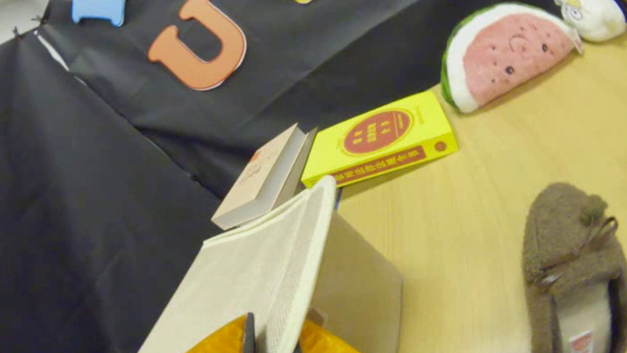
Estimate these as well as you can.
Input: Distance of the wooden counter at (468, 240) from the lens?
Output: 0.267 m
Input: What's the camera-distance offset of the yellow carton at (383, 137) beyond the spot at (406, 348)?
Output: 0.263 m
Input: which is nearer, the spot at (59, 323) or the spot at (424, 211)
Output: the spot at (424, 211)
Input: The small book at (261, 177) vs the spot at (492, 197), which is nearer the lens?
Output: the spot at (492, 197)
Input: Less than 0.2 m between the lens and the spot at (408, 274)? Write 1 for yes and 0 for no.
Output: 0
